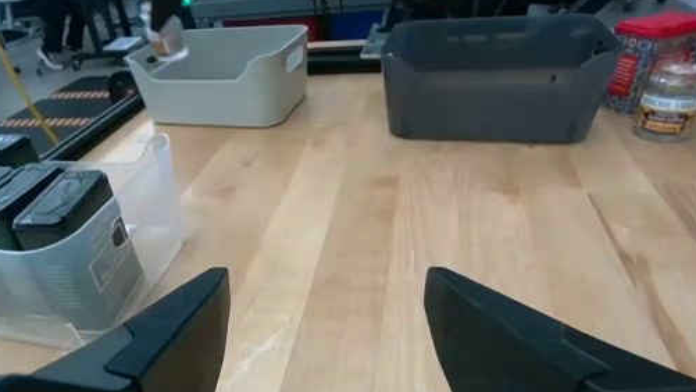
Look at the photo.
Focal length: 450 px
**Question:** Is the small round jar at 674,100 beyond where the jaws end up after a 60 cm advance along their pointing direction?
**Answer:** No

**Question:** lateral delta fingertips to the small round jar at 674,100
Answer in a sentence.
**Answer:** Compared with the fingertips, the small round jar at 674,100 sits off to the side by 313 mm right.

